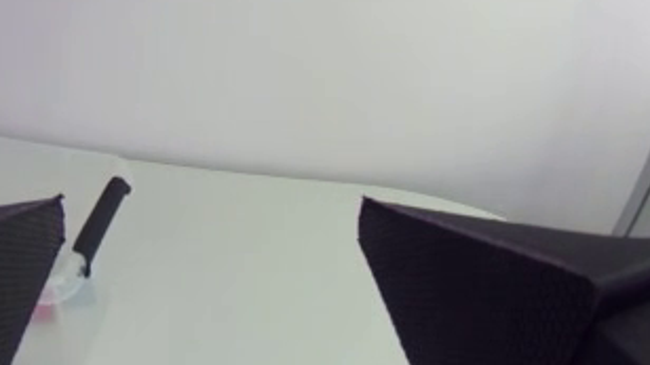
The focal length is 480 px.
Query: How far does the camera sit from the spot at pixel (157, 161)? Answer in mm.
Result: ~764 millimetres
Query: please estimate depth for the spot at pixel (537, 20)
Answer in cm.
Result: ~67.8 centimetres
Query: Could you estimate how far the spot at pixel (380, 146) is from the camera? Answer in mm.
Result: ~781 millimetres
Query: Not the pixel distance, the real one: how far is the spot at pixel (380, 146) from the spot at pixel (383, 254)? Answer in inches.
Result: ~27.1 inches
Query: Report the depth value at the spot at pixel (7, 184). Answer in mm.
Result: ~620 millimetres
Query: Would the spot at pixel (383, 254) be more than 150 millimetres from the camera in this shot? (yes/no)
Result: no
